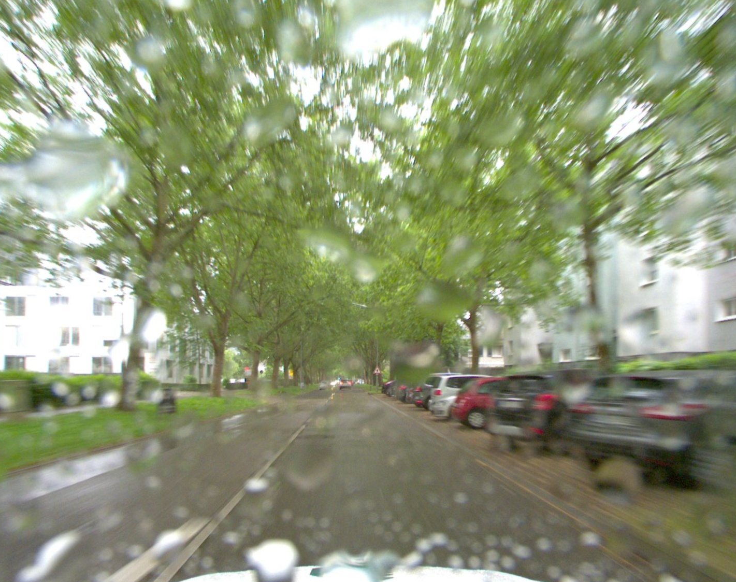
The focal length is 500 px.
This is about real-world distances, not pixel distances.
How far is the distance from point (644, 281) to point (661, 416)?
25.7 metres

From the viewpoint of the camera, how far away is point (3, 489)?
27.2 ft

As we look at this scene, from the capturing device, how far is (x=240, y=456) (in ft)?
33.0

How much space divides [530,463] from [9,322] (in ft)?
209

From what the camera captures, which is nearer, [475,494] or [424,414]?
[475,494]

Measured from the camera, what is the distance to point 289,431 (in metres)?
15.2

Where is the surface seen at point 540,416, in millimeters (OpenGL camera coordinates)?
(3205, -2335, -9271)

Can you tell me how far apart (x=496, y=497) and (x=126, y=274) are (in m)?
17.7

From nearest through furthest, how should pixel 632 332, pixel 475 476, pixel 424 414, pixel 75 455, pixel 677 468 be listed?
1. pixel 677 468
2. pixel 475 476
3. pixel 75 455
4. pixel 424 414
5. pixel 632 332

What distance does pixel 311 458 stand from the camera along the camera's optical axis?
973 cm

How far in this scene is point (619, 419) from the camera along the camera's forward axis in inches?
269

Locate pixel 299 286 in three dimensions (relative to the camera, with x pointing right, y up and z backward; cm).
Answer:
(-508, 18, -3699)

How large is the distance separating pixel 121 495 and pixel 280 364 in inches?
2340

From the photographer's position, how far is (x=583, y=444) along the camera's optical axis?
7091 millimetres

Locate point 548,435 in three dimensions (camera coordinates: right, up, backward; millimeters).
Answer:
(3336, -2646, -9177)

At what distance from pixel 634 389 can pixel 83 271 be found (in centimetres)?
1958

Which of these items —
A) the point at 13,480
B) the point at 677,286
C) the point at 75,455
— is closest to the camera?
the point at 13,480

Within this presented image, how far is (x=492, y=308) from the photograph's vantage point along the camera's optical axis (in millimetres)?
39836

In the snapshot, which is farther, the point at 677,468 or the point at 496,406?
the point at 496,406

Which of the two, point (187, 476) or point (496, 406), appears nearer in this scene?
point (187, 476)

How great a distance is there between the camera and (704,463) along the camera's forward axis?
20.8ft

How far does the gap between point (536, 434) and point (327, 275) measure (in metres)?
36.7

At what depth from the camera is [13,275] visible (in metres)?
23.7
